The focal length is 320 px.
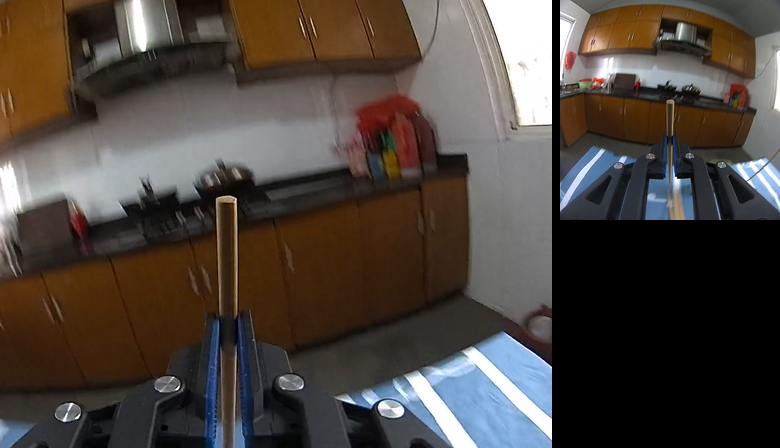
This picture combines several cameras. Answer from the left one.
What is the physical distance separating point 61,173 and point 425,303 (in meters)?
2.374

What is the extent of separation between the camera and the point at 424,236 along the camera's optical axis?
5.351 feet

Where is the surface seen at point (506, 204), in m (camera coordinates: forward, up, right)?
(1.385, 0.119, 1.228)

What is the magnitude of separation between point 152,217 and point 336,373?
3.951ft

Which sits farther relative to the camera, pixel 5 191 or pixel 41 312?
pixel 5 191

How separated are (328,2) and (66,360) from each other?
249.2cm

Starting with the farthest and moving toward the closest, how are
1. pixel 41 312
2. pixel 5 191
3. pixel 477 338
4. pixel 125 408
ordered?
pixel 5 191, pixel 477 338, pixel 41 312, pixel 125 408

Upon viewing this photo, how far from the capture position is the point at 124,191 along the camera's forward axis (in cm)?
181.6

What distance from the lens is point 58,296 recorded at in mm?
1274

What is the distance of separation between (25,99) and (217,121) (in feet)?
3.794

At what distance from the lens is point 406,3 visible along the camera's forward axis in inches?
63.44

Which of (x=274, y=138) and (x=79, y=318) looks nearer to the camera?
(x=79, y=318)

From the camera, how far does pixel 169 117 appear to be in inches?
71.40

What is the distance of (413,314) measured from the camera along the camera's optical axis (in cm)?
176.0

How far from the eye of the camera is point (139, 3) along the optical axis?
136.7 cm

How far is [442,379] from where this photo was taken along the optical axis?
17.73 inches

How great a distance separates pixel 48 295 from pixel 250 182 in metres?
1.177

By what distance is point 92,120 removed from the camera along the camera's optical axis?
166.2 cm

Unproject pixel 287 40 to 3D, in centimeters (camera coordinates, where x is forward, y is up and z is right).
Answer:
(153.3, 98.3, 8.9)

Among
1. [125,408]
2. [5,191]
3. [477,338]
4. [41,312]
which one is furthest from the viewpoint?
[5,191]

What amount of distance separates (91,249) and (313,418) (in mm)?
1582

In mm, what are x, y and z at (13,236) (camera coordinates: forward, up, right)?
(1612, -62, -1713)

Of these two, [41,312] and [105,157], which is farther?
[105,157]
